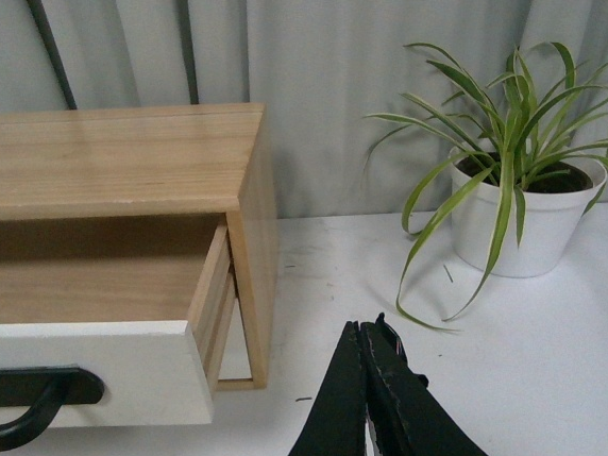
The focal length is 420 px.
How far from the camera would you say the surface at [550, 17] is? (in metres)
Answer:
0.507 metres
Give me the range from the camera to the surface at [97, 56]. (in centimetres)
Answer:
53.9 centimetres
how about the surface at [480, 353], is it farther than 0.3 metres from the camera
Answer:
yep
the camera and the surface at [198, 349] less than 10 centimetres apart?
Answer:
nope
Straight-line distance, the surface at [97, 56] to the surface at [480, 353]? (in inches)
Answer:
22.7 inches
